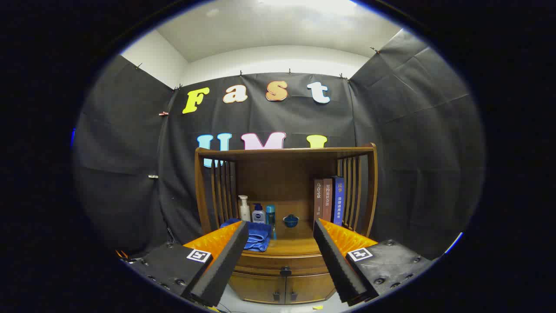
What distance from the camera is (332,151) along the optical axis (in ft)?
1.366

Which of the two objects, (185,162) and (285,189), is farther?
(185,162)

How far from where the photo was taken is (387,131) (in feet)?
2.770

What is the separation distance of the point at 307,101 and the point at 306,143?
0.487 metres

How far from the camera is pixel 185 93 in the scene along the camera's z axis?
113.2 cm

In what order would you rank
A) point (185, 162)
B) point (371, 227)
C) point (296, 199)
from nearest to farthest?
point (371, 227) → point (296, 199) → point (185, 162)

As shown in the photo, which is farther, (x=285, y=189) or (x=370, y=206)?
(x=285, y=189)

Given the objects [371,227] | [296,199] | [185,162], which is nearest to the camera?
[371,227]

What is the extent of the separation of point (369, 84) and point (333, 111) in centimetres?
53.2

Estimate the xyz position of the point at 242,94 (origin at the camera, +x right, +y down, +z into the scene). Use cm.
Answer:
(-38.1, -75.6, 121.2)

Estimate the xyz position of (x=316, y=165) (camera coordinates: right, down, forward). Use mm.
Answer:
(183, 18, 730)

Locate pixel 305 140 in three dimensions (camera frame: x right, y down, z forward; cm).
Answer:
(20.0, -20.4, 114.1)

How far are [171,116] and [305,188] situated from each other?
4.862 ft

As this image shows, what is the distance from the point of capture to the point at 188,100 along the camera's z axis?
3.723 ft

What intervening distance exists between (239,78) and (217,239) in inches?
65.21

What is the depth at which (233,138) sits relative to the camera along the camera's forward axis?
1.138m

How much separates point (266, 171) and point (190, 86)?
4.869 feet

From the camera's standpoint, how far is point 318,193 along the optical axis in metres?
0.552

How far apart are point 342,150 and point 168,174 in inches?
54.69

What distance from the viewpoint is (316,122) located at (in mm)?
1168

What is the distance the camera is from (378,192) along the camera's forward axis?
0.877 metres

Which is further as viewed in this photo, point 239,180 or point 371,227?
point 239,180

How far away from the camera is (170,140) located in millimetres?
1059
